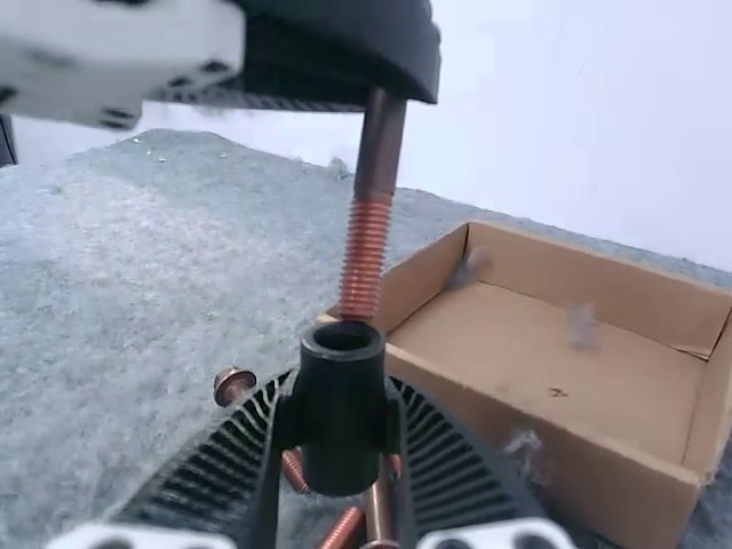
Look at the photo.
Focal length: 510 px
> Estimate the real-world distance between point <678, 167> and point <695, 520>. Tell me briefly.
Best guess: 25.8 cm.
> Is it the case that point <268, 127> lies farther from the camera than point <39, 137>?
no
> Which is more close to camera, point <478, 96> or point <695, 520>? Tell me briefly.
Point <695, 520>, it seems.
> Which sits closer to the camera, point <143, 502> or point <165, 240>, in this frame? Tell me briefly.
Point <143, 502>, it seems.
